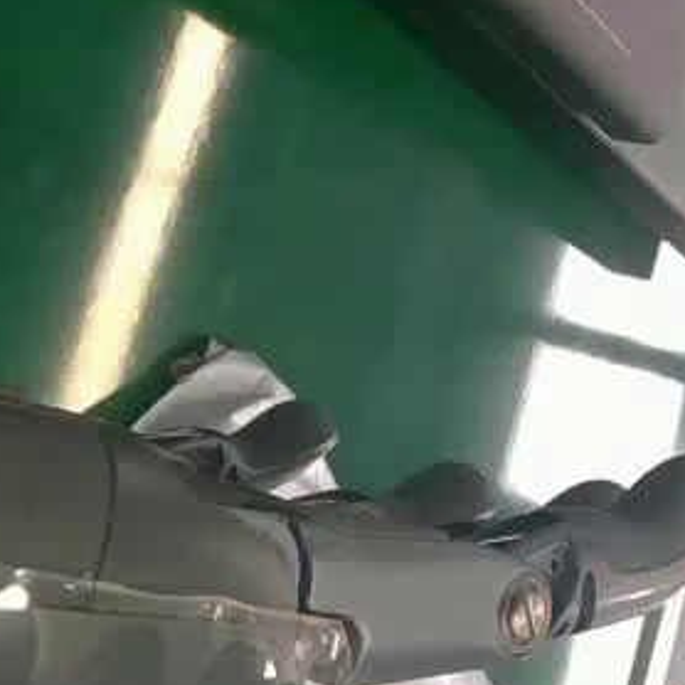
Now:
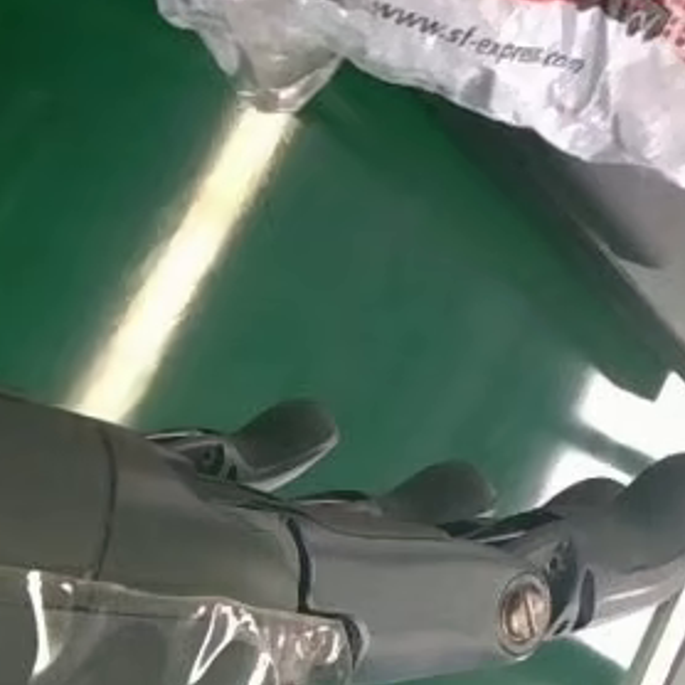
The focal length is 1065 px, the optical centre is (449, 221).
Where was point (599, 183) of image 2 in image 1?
[592, 66]
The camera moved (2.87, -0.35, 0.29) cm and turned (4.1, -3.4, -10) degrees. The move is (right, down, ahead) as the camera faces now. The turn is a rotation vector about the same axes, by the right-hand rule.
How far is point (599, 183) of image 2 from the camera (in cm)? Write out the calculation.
Same point in image 1: (592, 66)
Lens distortion: small
Corrected for the turn = (592, 66) rotated by (-4.1, 3.4, 10) degrees = (674, 174)
Shift in x = 674 - 599 = 75 px
Pixels from centre = 674 - 449 = 225 px
Depth = (focal length * move right - pixels from centre * move ahead) / shift = (1065 * 2.87 - 225 * 0.29) / 75 = (3056.55 - 65.25) / 75 = 2991.3 / 75 = 39.9 cm
